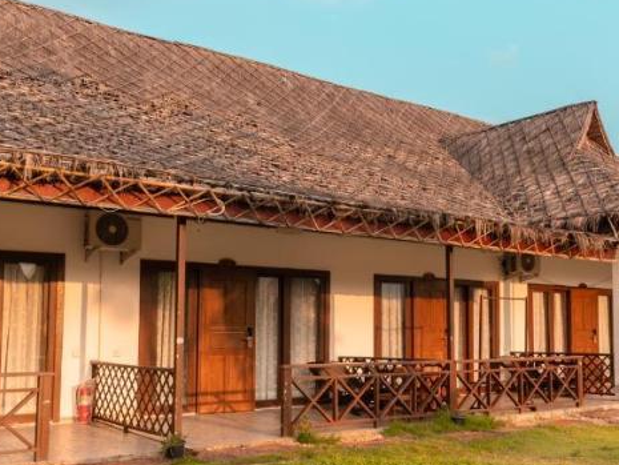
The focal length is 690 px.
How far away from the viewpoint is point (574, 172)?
43.1 ft

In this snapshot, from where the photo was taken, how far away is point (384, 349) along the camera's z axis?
464 inches

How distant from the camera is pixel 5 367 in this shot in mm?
8802

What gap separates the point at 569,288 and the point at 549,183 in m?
2.50

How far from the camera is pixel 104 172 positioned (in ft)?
22.3

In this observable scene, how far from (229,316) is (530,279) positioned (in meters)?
6.19

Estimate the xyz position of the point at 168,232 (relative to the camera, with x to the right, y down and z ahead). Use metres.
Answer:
(-1.92, 0.04, 9.83)

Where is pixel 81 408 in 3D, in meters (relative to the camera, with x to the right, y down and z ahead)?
(-2.93, 2.33, 9.14)

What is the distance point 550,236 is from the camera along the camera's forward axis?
10366mm

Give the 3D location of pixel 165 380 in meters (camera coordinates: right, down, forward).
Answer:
(-1.61, 1.72, 7.94)

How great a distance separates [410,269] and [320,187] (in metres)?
3.85

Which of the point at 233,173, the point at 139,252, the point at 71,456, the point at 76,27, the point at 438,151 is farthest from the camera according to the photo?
the point at 438,151

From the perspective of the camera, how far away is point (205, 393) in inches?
398

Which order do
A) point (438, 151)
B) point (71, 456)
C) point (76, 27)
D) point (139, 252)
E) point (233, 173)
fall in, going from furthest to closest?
point (438, 151)
point (76, 27)
point (139, 252)
point (233, 173)
point (71, 456)

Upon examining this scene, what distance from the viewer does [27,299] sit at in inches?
357

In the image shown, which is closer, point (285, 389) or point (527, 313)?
point (285, 389)

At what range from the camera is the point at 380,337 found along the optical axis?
11.8 meters

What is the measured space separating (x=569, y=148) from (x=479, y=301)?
12.9ft

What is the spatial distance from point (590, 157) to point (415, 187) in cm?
478

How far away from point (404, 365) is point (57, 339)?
4727 mm

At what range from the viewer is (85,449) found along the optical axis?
286 inches

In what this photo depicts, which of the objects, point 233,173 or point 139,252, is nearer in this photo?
point 233,173

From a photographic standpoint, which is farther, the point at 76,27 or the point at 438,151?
the point at 438,151
